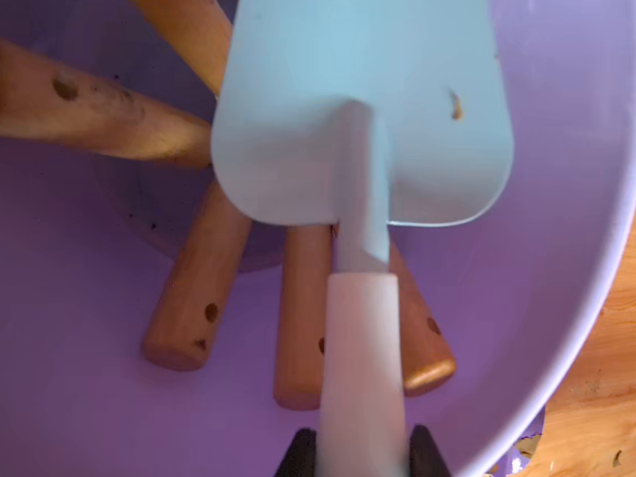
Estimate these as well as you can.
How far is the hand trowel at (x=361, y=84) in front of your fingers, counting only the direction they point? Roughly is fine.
The hand trowel at (x=361, y=84): 5 centimeters.

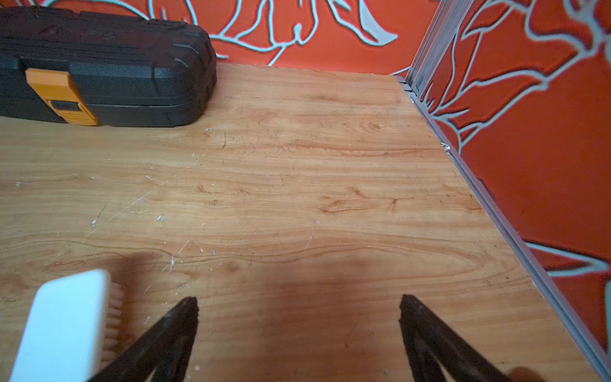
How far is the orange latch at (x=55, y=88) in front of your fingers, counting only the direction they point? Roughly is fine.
The orange latch at (x=55, y=88): 16 centimeters.

